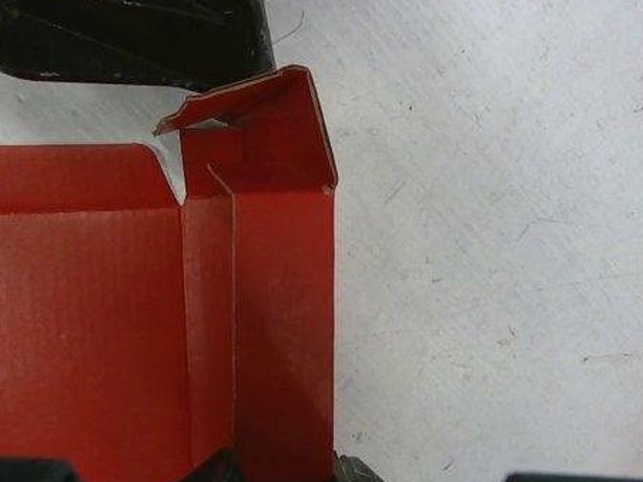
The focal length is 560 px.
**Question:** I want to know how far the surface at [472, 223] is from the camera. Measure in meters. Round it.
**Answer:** 0.20 m, roughly.

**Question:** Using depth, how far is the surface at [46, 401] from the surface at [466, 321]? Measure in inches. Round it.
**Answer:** That's roughly 6 in.

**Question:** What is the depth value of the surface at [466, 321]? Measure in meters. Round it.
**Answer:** Approximately 0.20 m.

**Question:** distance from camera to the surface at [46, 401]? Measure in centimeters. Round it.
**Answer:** About 17 cm from the camera.

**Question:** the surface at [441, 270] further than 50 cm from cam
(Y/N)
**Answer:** N

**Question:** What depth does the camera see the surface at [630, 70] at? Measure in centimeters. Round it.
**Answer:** About 21 cm from the camera.

